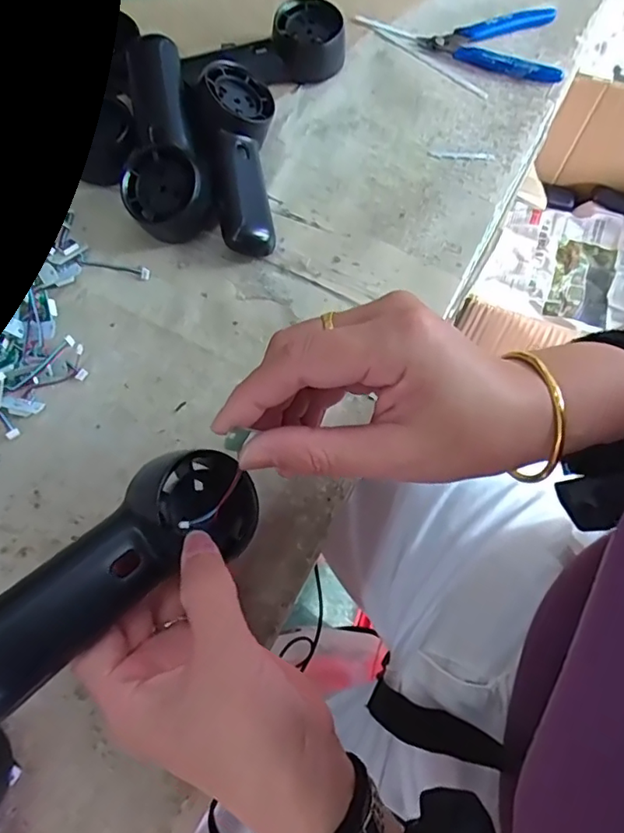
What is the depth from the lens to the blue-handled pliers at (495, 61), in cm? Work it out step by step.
Edges: (417, 38), (551, 23)
Physical size parallel to the image plane ≈ 11.7 cm
Size in the image = sqrt((551 - 417)^2 + (38 - 23)^2) = 135 px
Focal length ≈ 550 px
Distance = focal length * physical size / size in the image = 550 * 11.7 / 135 = 47.7 cm
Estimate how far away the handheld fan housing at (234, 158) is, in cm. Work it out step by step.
Edges: (234, 62), (235, 252)
Physical size parallel to the image plane ≈ 14.0 cm
Size in the image = sqrt((235 - 234)^2 + (252 - 62)^2) = 190 px
Distance = focal length * physical size / size in the image = 550 * 14.0 / 190 = 40.5 cm
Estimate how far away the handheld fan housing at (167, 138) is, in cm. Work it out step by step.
Edges: (142, 35), (174, 243)
Physical size parallel to the image plane ≈ 15.2 cm
Size in the image = sqrt((174 - 142)^2 + (243 - 35)^2) = 210 px
Distance = focal length * physical size / size in the image = 550 * 15.2 / 210 = 39.8 cm
